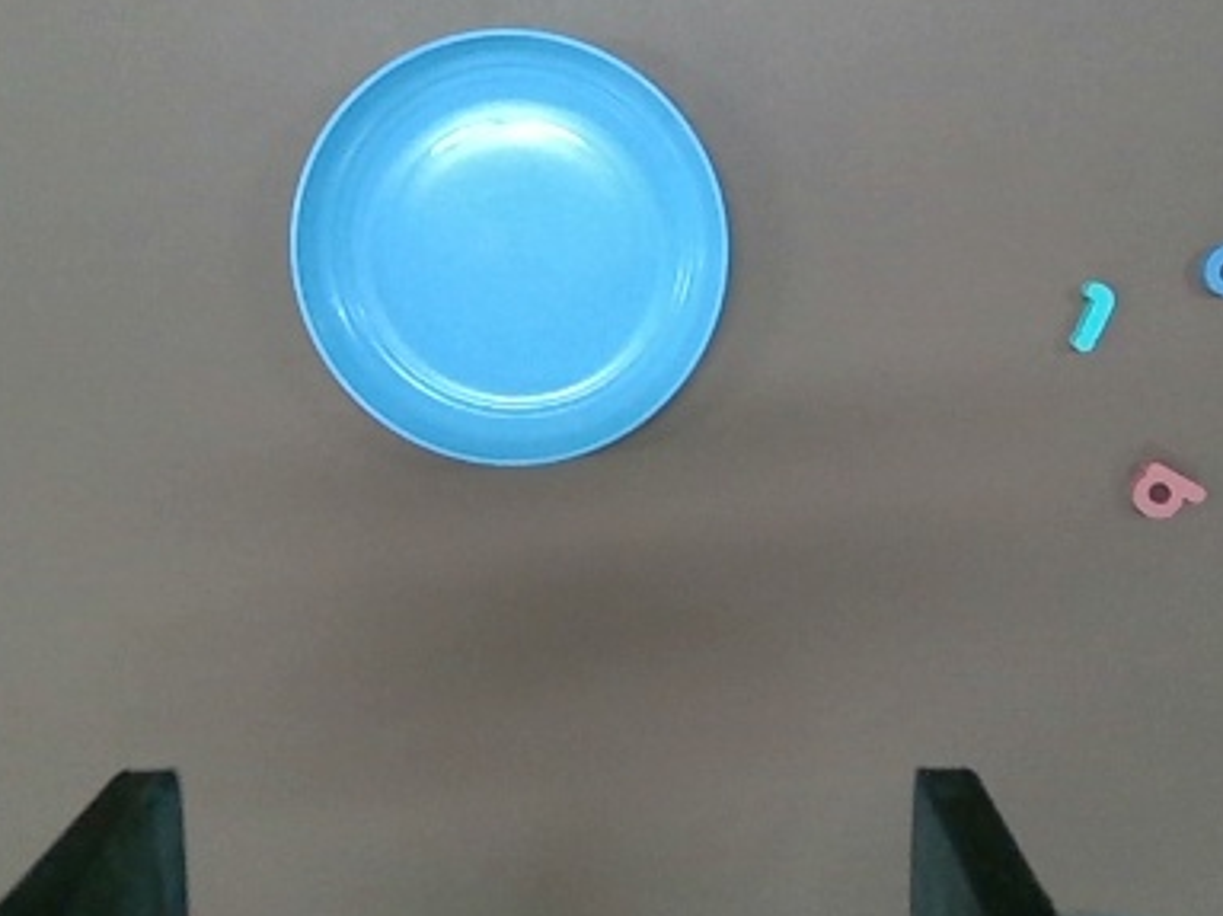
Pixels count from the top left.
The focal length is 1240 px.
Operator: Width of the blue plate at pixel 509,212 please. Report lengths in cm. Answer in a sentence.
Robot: The blue plate at pixel 509,212 is roughly 19.6 cm across.
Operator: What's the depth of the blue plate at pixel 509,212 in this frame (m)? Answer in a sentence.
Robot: The blue plate at pixel 509,212 is at a depth of 0.576 m.
